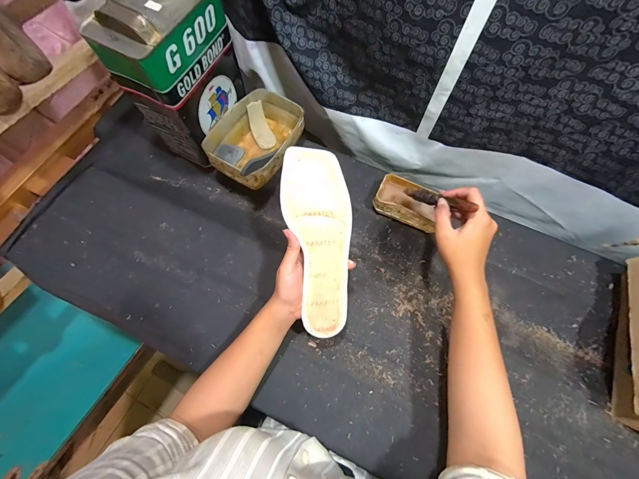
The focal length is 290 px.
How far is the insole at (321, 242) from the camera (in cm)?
37.9
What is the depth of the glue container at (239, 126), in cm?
53.9
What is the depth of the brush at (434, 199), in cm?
41.2
